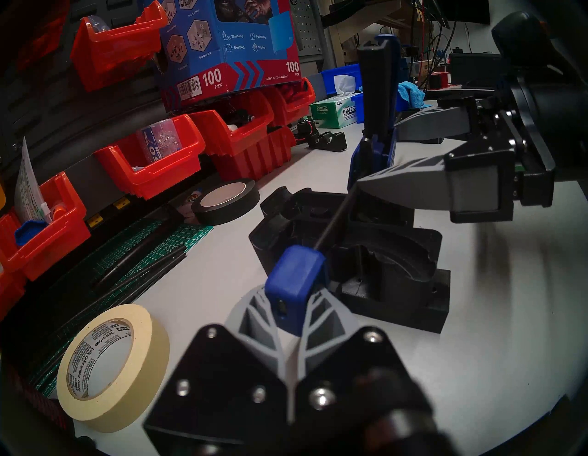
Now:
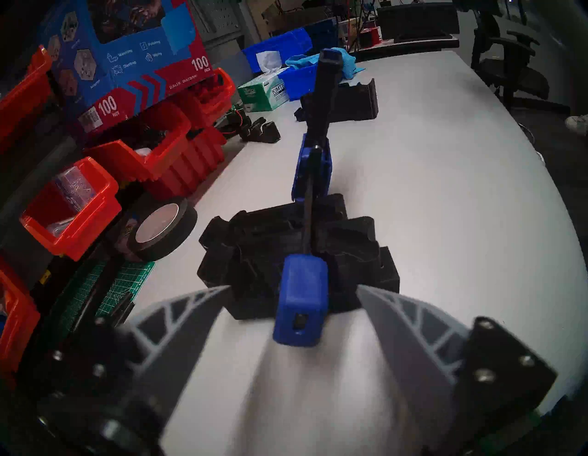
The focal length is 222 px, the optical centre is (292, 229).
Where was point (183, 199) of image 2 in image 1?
[250, 180]
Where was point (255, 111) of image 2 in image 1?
[323, 128]
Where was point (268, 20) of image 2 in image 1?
[346, 51]
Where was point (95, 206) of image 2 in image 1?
[181, 156]
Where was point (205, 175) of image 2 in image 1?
[272, 168]
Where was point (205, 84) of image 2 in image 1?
[292, 86]
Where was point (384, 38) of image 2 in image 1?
[453, 83]
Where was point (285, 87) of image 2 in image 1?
[355, 110]
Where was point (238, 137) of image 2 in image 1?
[306, 144]
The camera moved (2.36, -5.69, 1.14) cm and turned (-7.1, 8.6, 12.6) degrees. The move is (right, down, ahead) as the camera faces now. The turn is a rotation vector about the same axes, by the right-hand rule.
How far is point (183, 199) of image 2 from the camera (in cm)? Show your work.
Same point in image 1: (250, 180)
Lens distortion: small
Corrected for the turn = (250, 180) rotated by (7.1, -8.6, -12.6) degrees = (198, 163)
Parallax in y = 163 - 199 = -36 px
Pixels from centre = 163 - 229 = -66 px
Depth = (focal length * move down - pixels from centre * move ahead) / parallax = (222 * (-5.69) - (-66) * 1.14) / (-36) = (-1263.18 - (-75.24)) / (-36) = -1187.94 / (-36) = 33.0 cm
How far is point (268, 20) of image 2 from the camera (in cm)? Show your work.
Same point in image 1: (346, 51)
Lens distortion: too large to triangulate
Depth ~ 85.6 cm
